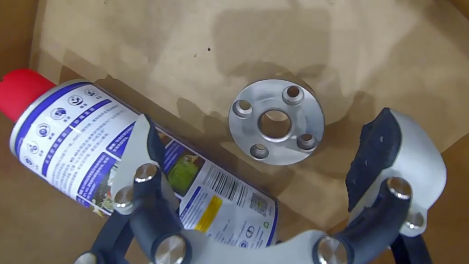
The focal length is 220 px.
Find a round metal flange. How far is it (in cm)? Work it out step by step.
Location: (275, 118)
Edges: (231, 106), (321, 138)
Span in pixels = sqrt((321 - 231)^2 + (138 - 106)^2) = 96 px
Actual span ≈ 5.5 cm
Distance = focal length * actual span / span in pixels = 220 * 5.5 / 96 = 12.6 cm
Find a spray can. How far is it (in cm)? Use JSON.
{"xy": [70, 133], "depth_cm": 10.7}
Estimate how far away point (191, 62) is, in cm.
13.9
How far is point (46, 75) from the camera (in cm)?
16.1
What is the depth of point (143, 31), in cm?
13.6
